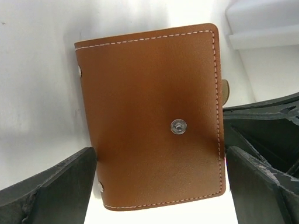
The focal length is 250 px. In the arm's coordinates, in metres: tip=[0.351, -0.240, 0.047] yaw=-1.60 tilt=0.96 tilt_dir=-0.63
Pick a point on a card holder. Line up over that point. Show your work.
Card holder: at (152, 113)
Where the gripper would land: (160, 151)
Error right in the image ~ -0.007 m
Error up in the image ~ 0.023 m
Image right, in the arm's axes = (cos(yaw), sin(yaw)) = (cos(-1.60), sin(-1.60)) = (-0.029, -1.000)
Image up, in the arm's axes = (-sin(yaw), cos(yaw)) = (1.000, -0.029)
Move = error right * image right + error up * image up = -0.007 * (-0.029, -1.000) + 0.023 * (1.000, -0.029) = (0.023, 0.006) m
New position = tip + move = (0.351, -0.240) + (0.023, 0.006) = (0.374, -0.234) m
Distance to move = sqrt(0.023**2 + 0.006**2) = 0.024 m
Already lined up (within 0.02 m)? 0.024 >= 0.02, so no
